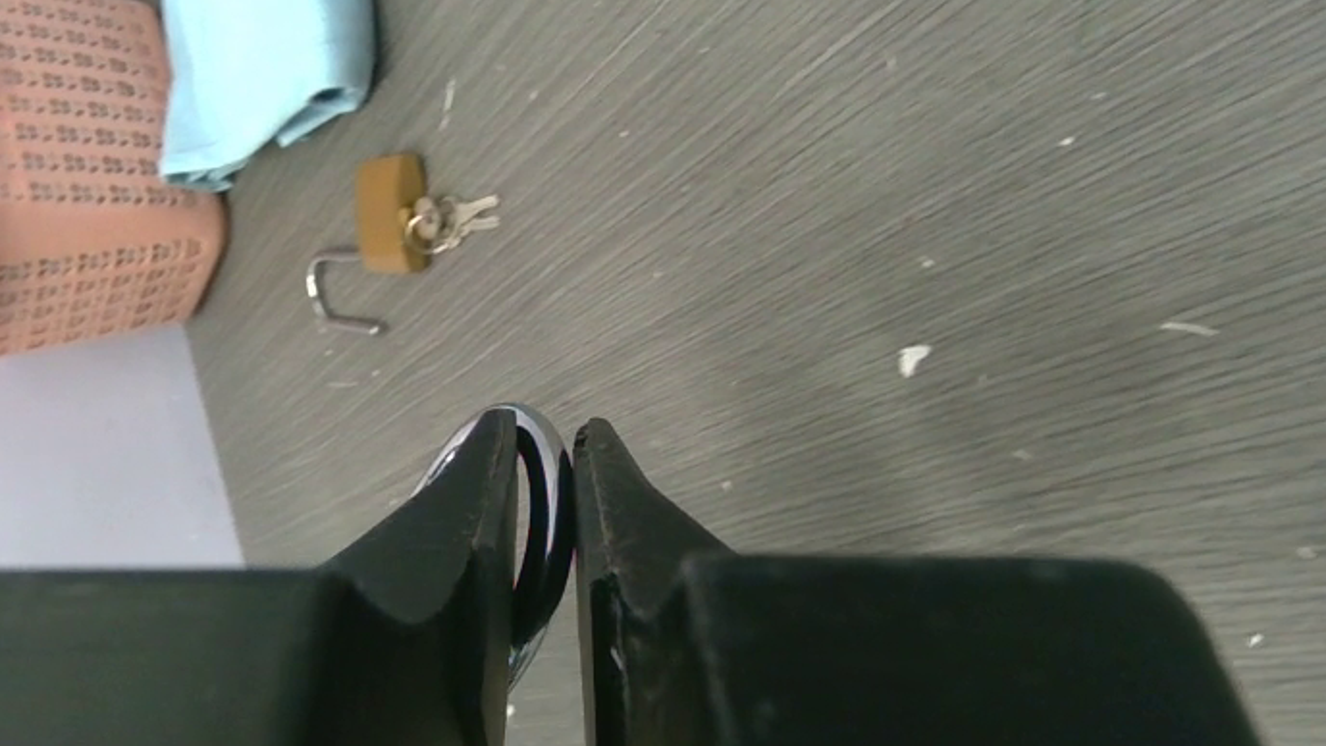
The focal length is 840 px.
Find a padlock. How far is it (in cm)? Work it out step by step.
Pixel: (392, 184)
Edges: (390, 157), (393, 273)
Size in the image = √((393 − 390)² + (273 − 157)²) = 116 px
Real size ≈ 5.5 cm
Distance = focal length × real size ÷ size in the image = 840 × 5.5 ÷ 116 = 39.8 cm
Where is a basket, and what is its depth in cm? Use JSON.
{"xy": [56, 251], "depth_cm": 51.1}
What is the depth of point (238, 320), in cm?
60.7
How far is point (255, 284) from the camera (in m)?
0.574
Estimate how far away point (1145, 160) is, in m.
0.187
